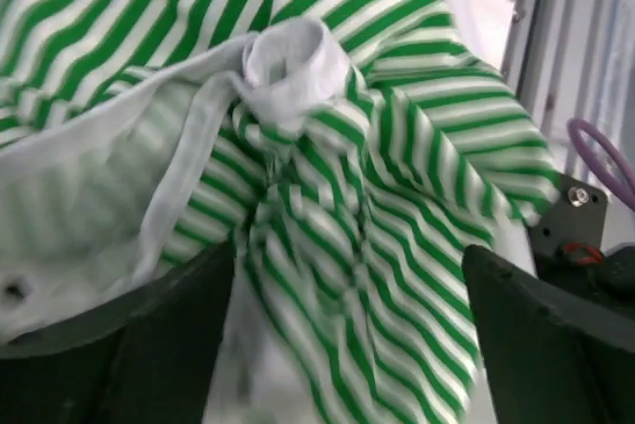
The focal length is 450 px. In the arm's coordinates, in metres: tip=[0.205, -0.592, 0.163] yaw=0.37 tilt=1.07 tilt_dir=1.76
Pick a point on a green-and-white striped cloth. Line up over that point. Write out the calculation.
Green-and-white striped cloth: at (394, 383)
Going straight down, the gripper lands at: (352, 255)
Error right in the picture ≈ 0.013 m
Error up in the picture ≈ -0.041 m
Picture right, in the arm's axes = (cos(yaw), sin(yaw)) = (cos(0.37), sin(0.37)) = (0.932, 0.362)
Picture up, in the arm's axes = (-sin(yaw), cos(yaw)) = (-0.362, 0.932)
Move = error right × picture right + error up × picture up = 0.013 × (0.932, 0.362) + (-0.041) × (-0.362, 0.932) = (0.027, -0.034) m
Target = tip + move = (0.205, -0.592) + (0.027, -0.034) = (0.232, -0.626) m
Length of the move = √(0.027² + (-0.034)²) = 0.043 m
Already lined up (within 0.02 m)? 0.043 ≥ 0.02, so no
